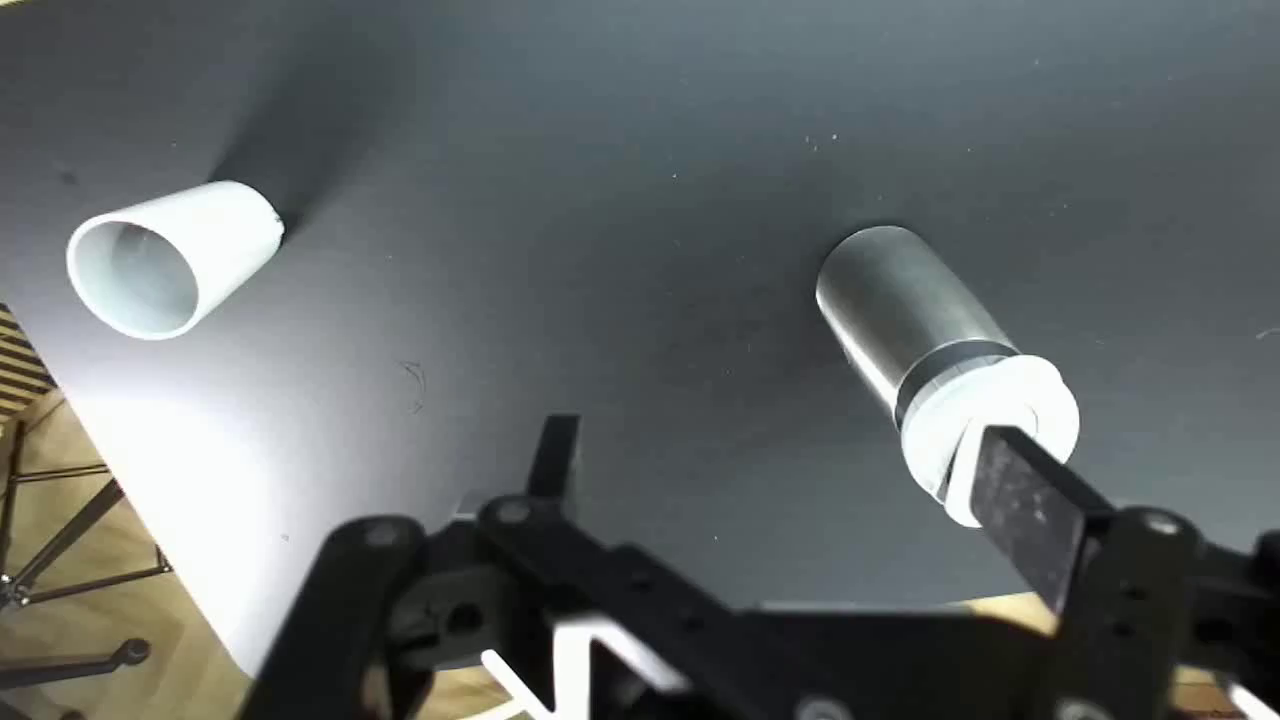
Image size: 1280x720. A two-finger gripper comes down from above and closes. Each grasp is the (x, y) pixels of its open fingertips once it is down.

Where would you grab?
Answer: [[162, 193], [227, 317]]

